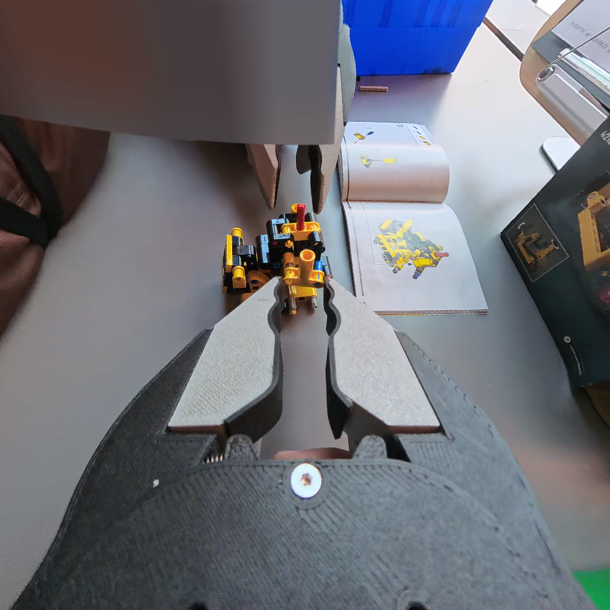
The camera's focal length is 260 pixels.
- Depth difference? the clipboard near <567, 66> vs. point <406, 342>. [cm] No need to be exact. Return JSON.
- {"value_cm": 13}
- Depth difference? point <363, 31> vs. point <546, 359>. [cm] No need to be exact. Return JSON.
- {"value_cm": 14}
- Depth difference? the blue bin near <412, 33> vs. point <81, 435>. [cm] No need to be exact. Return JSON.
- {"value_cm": 19}
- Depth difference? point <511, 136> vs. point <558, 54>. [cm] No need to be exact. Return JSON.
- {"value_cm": 8}
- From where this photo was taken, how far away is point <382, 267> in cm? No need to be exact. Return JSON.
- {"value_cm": 21}
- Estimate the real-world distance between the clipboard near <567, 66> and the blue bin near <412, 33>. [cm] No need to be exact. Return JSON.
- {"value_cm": 21}
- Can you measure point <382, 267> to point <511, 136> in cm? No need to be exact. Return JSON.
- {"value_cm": 28}
